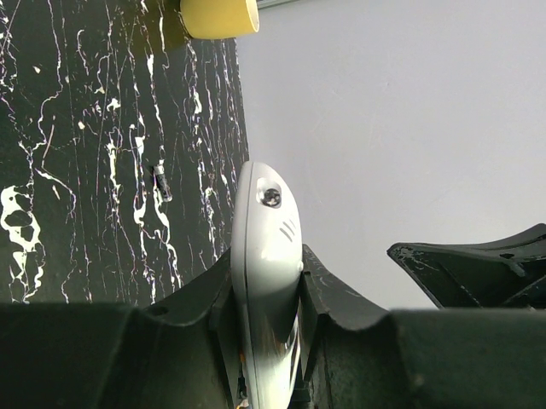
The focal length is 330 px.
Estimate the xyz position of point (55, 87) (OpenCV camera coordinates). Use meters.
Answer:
(-0.167, -0.092, 0.251)

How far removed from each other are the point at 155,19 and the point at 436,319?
482 millimetres

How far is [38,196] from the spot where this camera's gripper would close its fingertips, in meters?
0.181

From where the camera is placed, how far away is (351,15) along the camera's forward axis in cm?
77.2

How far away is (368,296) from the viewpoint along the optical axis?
0.771 meters

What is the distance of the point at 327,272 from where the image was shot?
104mm

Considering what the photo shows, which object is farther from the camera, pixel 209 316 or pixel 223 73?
pixel 223 73

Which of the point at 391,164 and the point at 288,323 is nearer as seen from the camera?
the point at 288,323

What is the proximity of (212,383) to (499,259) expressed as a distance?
0.816 feet

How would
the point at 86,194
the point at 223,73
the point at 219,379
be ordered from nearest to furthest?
1. the point at 219,379
2. the point at 86,194
3. the point at 223,73

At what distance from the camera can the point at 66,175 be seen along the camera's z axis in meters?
0.252

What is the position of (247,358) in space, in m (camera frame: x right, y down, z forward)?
(-0.008, 0.047, 0.103)

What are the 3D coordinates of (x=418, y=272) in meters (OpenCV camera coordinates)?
(0.115, 0.052, 0.264)

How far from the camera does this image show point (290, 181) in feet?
2.636

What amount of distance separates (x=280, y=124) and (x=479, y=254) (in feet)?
2.042

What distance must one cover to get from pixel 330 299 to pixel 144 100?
35.8cm

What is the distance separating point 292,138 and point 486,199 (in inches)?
17.83

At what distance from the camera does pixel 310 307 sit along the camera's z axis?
7.7 cm

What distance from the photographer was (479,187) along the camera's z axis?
0.718m

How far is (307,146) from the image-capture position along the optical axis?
0.795 metres

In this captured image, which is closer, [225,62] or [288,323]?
[288,323]

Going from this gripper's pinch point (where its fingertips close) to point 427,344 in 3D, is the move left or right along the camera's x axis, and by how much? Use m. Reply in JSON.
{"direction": "right", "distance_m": 0.017}

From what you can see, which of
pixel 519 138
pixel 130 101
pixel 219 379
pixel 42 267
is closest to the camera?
pixel 219 379

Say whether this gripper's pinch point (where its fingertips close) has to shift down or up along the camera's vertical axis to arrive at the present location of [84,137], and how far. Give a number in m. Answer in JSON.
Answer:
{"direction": "up", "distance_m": 0.078}

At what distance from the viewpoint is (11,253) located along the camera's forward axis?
0.205 m

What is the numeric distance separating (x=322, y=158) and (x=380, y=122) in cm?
15.5

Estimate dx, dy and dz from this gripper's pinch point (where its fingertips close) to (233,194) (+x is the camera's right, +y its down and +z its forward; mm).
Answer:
(-75, -44, 480)
